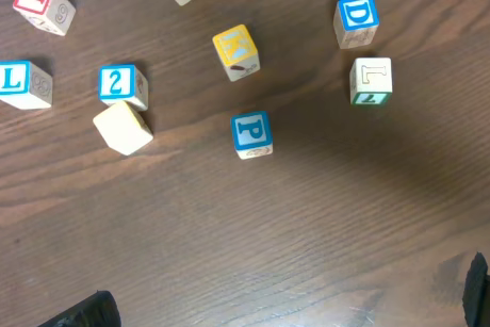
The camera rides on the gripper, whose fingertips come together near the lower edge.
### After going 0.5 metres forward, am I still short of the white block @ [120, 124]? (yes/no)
no

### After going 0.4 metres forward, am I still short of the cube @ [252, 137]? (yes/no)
no

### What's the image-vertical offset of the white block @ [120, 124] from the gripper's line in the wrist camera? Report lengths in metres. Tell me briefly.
Approximately 0.004 metres up.

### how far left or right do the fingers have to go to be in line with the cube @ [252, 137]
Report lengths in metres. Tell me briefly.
About 0.029 metres left.

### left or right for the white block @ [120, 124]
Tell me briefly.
Left, judging by the image.

